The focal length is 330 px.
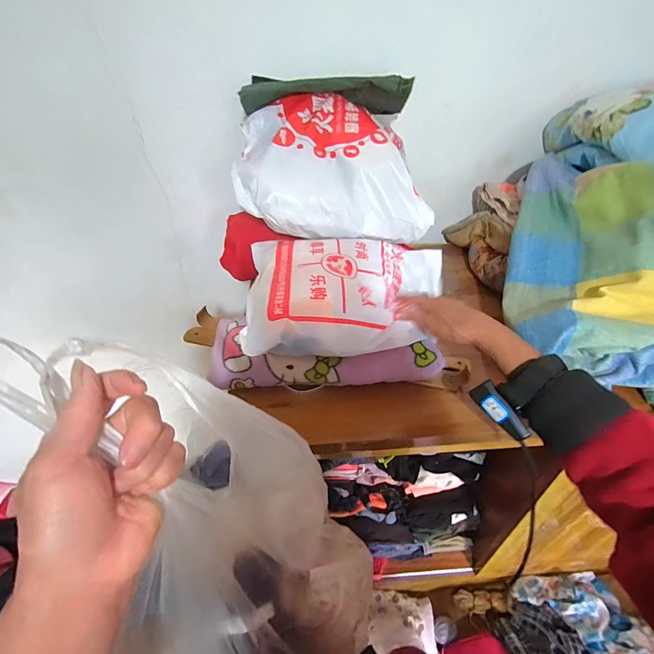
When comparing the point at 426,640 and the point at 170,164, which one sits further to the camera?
the point at 426,640

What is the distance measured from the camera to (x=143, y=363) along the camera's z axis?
105.8 cm

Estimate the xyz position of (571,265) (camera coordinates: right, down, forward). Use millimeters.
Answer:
(384, -97, 523)

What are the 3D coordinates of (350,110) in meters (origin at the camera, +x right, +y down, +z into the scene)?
(0.039, -0.349, 0.538)

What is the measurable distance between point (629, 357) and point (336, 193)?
0.45 metres

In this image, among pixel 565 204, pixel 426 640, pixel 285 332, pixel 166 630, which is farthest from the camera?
pixel 426 640

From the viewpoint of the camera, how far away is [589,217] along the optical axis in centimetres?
52.2

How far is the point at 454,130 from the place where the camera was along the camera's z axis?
72.6cm

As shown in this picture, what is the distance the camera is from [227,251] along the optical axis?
24.84 inches

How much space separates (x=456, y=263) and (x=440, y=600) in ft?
3.49

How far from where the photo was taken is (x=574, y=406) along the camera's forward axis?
0.33 meters

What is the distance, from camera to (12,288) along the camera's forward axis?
0.86 m

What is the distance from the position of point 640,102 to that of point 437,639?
133.9 cm

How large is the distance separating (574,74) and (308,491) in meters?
0.90

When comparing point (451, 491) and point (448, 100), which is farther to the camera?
point (451, 491)

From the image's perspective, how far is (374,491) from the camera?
97.4 cm

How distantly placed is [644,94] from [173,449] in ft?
2.60

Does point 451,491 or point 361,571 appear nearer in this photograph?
point 361,571

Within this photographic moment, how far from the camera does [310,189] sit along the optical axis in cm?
49.7

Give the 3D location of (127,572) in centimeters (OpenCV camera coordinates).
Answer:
(-10.6, 13.1, 17.8)

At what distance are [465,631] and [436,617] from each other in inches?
4.74

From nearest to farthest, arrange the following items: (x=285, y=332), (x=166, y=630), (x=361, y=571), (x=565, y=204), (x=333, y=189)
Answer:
(x=166, y=630), (x=361, y=571), (x=285, y=332), (x=333, y=189), (x=565, y=204)

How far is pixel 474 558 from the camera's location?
3.369 ft
